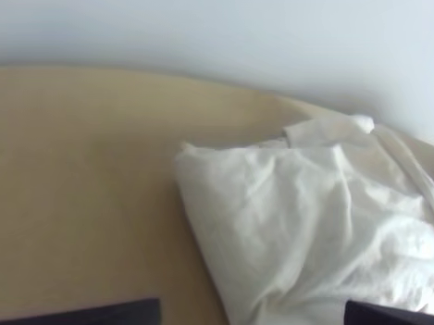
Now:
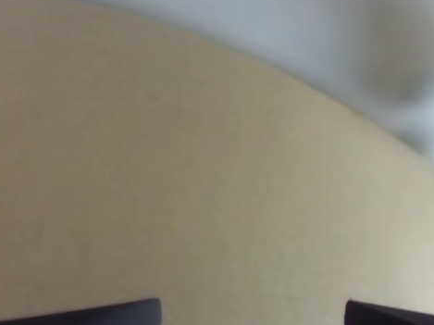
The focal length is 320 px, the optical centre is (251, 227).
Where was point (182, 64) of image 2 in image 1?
[34, 102]
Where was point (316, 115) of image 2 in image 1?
[201, 108]
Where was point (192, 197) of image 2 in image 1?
[32, 248]
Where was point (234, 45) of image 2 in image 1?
[118, 59]
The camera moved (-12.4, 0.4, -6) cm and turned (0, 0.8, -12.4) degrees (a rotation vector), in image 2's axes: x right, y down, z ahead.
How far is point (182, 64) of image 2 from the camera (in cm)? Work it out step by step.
Same point in image 1: (34, 102)
Lens distortion: too large to triangulate
Estimated depth ≈ 32.1 cm
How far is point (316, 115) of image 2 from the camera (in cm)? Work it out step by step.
Same point in image 1: (201, 108)
Lens distortion: too large to triangulate
Estimated depth ≈ 41.8 cm
